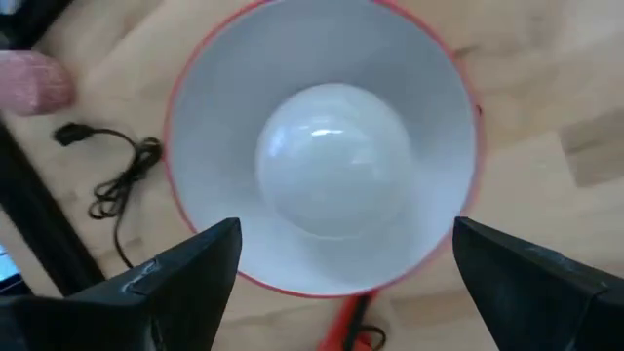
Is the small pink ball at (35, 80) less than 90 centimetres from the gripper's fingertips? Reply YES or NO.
YES

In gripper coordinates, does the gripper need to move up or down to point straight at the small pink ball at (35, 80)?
up

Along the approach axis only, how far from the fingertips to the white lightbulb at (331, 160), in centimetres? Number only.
0.9

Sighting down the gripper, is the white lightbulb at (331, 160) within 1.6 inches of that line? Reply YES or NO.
YES

